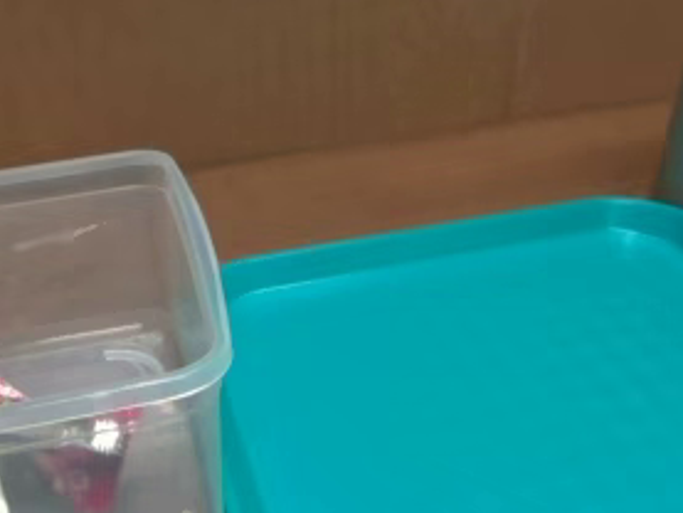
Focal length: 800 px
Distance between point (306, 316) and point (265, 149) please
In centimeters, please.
23.7 centimetres
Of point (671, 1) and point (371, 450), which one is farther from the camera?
Point (671, 1)
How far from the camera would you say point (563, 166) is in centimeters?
59.6 centimetres
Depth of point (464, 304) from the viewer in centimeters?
43.7 centimetres
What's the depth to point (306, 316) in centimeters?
42.8 centimetres
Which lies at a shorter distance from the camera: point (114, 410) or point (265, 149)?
Point (114, 410)
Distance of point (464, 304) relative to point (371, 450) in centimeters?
12.2 centimetres
